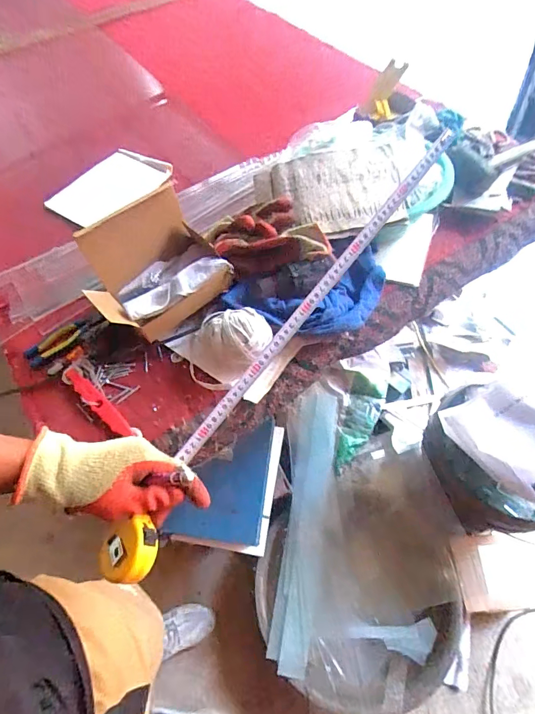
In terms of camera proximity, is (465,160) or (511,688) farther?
(511,688)

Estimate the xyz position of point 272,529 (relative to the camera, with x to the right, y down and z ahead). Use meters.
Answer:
(0.014, 0.501, 1.159)

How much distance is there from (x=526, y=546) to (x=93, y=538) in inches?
59.79

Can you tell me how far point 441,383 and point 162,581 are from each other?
123.1 cm

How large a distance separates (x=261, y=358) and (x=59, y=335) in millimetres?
451

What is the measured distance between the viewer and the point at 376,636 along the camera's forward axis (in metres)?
1.065

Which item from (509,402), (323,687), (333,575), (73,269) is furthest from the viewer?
(333,575)

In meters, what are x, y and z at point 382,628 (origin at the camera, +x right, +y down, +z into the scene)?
(0.309, 0.731, 1.072)

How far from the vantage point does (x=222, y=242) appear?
0.734 metres

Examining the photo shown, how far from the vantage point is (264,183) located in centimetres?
78.6

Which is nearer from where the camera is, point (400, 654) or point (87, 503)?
point (87, 503)

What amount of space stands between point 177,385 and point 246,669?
3.252 feet

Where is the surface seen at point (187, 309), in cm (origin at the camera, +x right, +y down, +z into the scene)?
(-13.6, -8.1, 67.9)

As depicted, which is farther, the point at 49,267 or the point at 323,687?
the point at 323,687

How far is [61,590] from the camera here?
0.545m

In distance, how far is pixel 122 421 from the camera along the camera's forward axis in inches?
25.49

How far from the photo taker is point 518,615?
3.884 feet

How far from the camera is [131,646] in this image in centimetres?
59.5

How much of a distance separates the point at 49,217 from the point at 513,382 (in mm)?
2278

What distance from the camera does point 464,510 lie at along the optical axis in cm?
107.1

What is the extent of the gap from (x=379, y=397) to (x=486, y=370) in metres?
0.534

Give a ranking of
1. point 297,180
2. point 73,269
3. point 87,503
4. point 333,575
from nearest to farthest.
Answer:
point 87,503, point 297,180, point 73,269, point 333,575

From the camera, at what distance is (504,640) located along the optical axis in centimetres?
116.0
